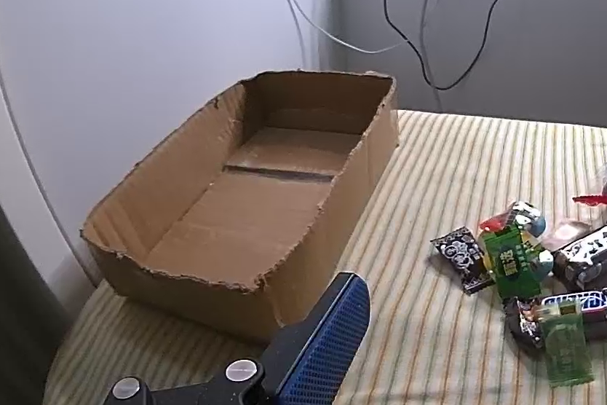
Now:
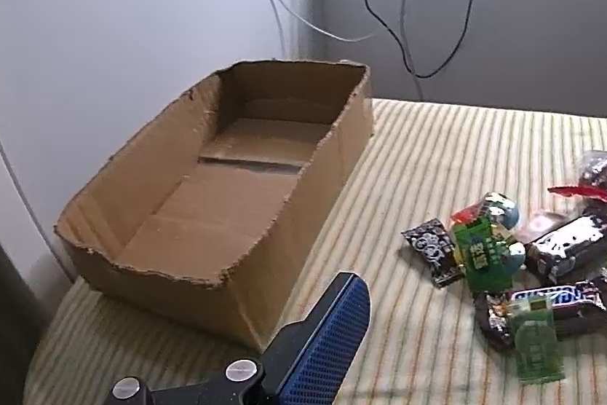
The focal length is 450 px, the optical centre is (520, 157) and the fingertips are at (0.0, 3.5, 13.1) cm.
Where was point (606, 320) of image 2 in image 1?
out of view
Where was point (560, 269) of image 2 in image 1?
[587, 275]
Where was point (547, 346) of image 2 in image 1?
[576, 350]
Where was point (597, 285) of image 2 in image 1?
out of view
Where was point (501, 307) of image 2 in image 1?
[531, 312]
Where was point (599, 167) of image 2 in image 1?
out of view
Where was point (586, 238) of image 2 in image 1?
out of view
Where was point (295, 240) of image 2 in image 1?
[326, 247]
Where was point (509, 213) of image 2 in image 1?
[536, 221]
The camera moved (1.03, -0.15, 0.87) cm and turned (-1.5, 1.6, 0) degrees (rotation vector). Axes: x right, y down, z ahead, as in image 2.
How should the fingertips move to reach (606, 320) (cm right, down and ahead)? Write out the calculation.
In image 1: out of view, so can't triangulate
Depth ~ 23.5 cm
Right of the camera ~ 4.8 cm
Down from the camera ~ 9.0 cm
From the fingertips = (right, down, depth) - fingertips = (4.8, 9.0, 23.5) - (0.0, 3.5, 13.1) = (4.8, 5.5, 10.4) cm
Between the fingers? no
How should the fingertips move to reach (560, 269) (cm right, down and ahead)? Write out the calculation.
In image 1: (587, 275)
Lens distortion: too large to triangulate
Depth ~ 26.7 cm
Right of the camera ~ 2.4 cm
Down from the camera ~ 6.8 cm
From the fingertips = (right, down, depth) - fingertips = (2.4, 6.8, 26.7) - (0.0, 3.5, 13.1) = (2.4, 3.3, 13.6) cm
Between the fingers? no
